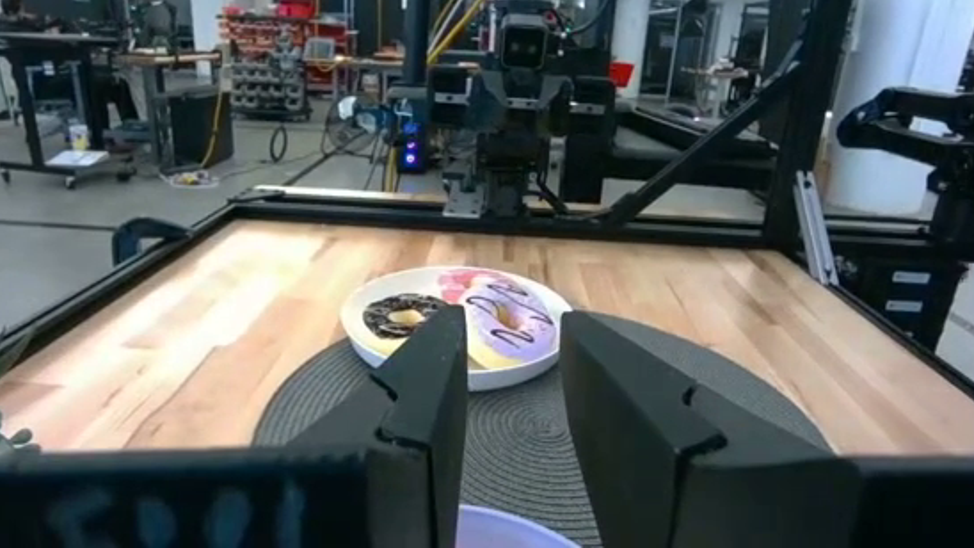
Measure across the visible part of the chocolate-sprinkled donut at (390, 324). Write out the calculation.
Actual span ≈ 7.1 cm
Edges: (367, 325), (445, 303)
Apparent span = √((445 − 367)² + (325 − 303)²) = 81 px
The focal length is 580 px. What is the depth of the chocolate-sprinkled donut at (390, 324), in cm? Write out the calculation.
Depth = focal length × actual span / apparent span = 580 × 7.1 / 81 = 50.8 cm
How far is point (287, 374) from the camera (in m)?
0.446
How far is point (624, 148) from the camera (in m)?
1.151
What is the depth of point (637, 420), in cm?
7.2
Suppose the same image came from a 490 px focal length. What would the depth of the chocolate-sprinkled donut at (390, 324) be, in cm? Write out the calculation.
Depth = focal length × actual span / apparent span = 490 × 7.1 / 81 = 43.0 cm
